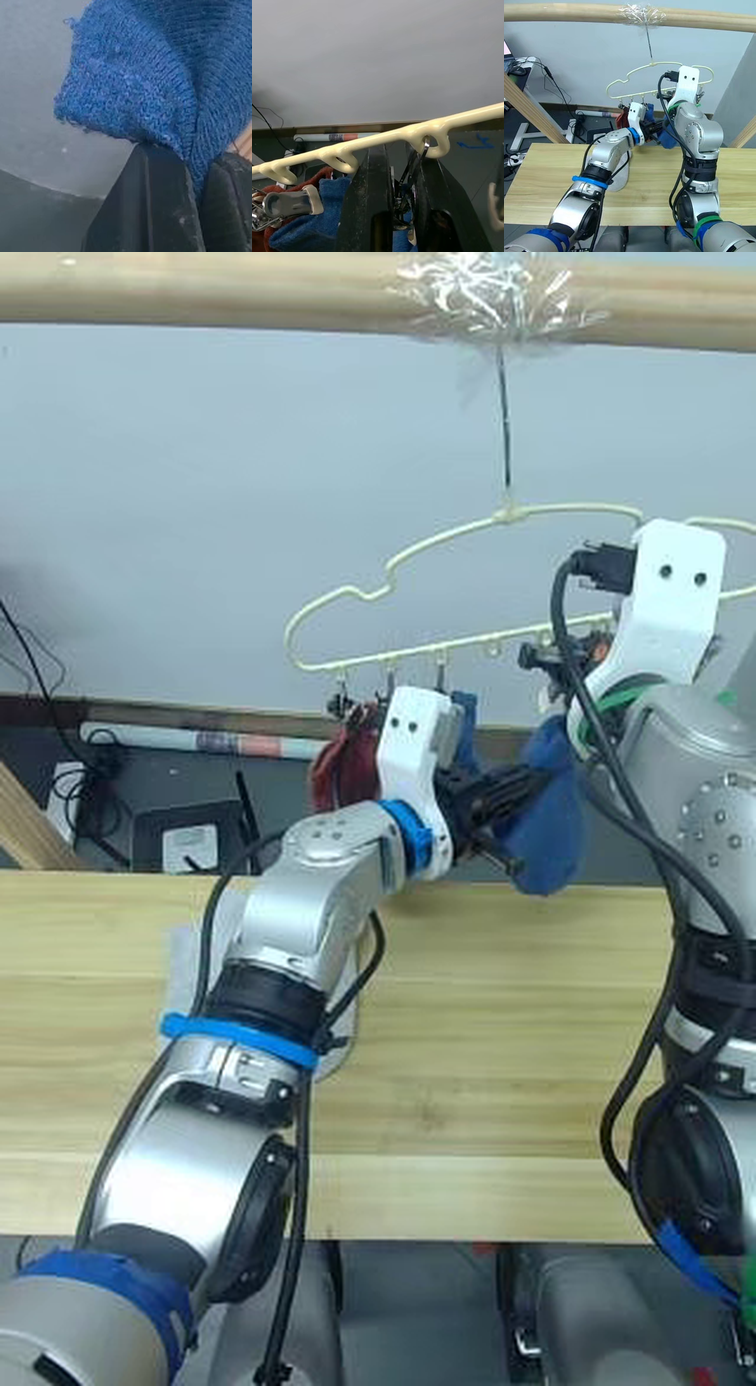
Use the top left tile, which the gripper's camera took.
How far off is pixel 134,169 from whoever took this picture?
8.3 centimetres.
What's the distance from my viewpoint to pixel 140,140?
9.7 centimetres.
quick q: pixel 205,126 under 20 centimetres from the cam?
Yep.
